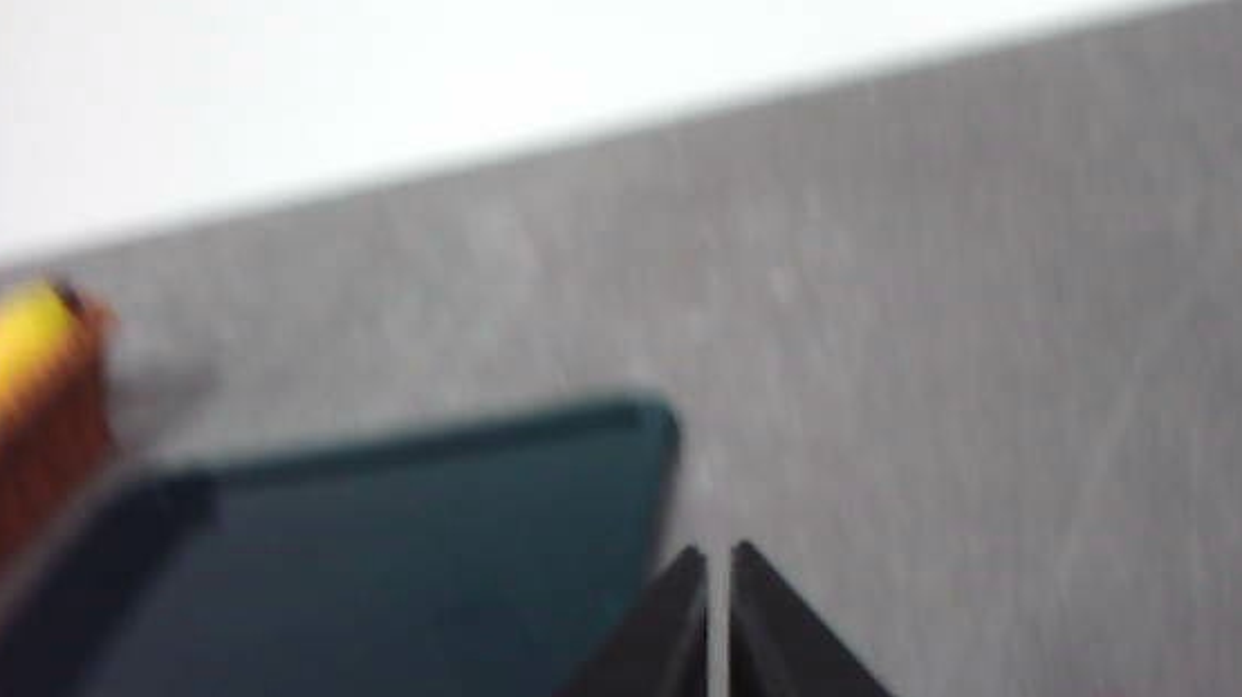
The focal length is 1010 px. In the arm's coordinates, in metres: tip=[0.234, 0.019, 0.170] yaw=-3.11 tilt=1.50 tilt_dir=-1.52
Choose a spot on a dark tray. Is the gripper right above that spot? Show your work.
Dark tray: at (337, 608)
Spot straight below the gripper: below the picture
Gap right in the picture ≈ -0.177 m
Gap up in the picture ≈ 0.189 m
Picture right, in the arm's axes = (cos(yaw), sin(yaw)) = (cos(-3.11), sin(-3.11)) = (-1.000, -0.032)
Picture up, in the arm's axes = (-sin(yaw), cos(yaw)) = (0.032, -1.000)
Move = gap right * picture right + gap up * picture up = -0.177 * (-1.000, -0.032) + 0.189 * (0.032, -1.000) = (0.183, -0.183) m
Goal = tip + move = (0.234, 0.019) + (0.183, -0.183) = (0.417, -0.164) m
Length of the move = sqrt(0.183^2 + (-0.183)^2) = 0.259 m
Lined up (within 0.02 m)? 0.259 >= 0.02, so no
